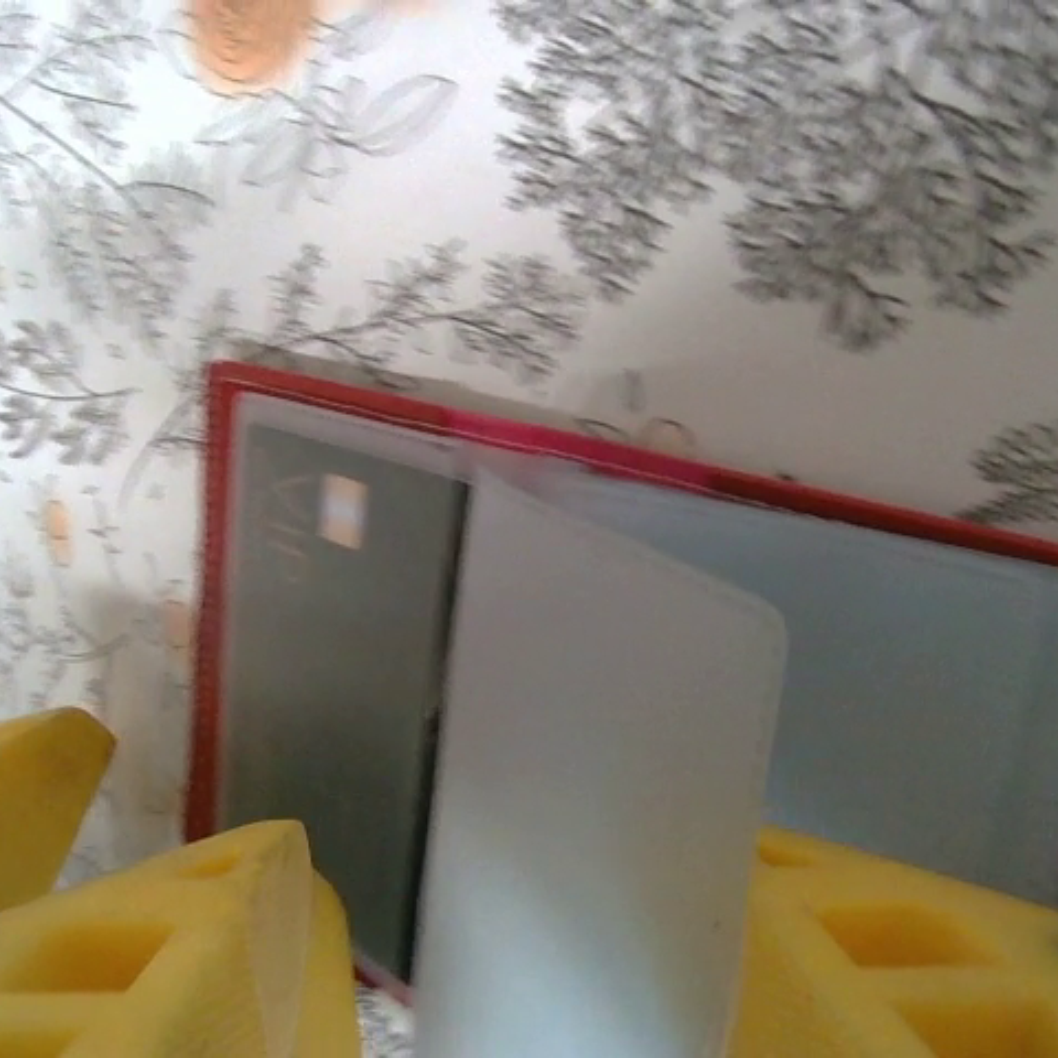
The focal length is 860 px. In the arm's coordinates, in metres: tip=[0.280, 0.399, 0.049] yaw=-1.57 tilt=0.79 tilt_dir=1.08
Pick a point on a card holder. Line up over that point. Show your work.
Card holder: at (955, 704)
Spot straight below the gripper: (574, 812)
Gap right in the picture ≈ 0.038 m
Gap up in the picture ≈ 0.017 m
Picture right, in the arm's axes = (cos(yaw), sin(yaw)) = (cos(-1.57), sin(-1.57)) = (0.001, -1.000)
Picture up, in the arm's axes = (-sin(yaw), cos(yaw)) = (1.000, 0.001)
Move = gap right × picture right + gap up × picture up = 0.038 × (0.001, -1.000) + 0.017 × (1.000, 0.001) = (0.017, -0.038) m
Goal = tip + move = (0.280, 0.399) + (0.017, -0.038) = (0.297, 0.361) m
Length of the move = √(0.017² + (-0.038)²) = 0.042 m
Lined up to begin with (within 0.02 m)? 0.042 ≥ 0.02, so no
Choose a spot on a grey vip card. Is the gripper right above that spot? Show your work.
Grey vip card: at (342, 560)
Spot straight below the gripper: (574, 812)
Gap right in the picture ≈ -0.050 m
Gap up in the picture ≈ 0.026 m
Picture right, in the arm's axes = (cos(yaw), sin(yaw)) = (cos(-1.57), sin(-1.57)) = (0.001, -1.000)
Picture up, in the arm's axes = (-sin(yaw), cos(yaw)) = (1.000, 0.001)
Move = gap right × picture right + gap up × picture up = -0.050 × (0.001, -1.000) + 0.026 × (1.000, 0.001) = (0.026, 0.050) m
Goal = tip + move = (0.280, 0.399) + (0.026, 0.050) = (0.306, 0.449) m
Length of the move = √(0.026² + 0.050²) = 0.056 m
Lined up (within 0.02 m)? 0.056 ≥ 0.02, so no
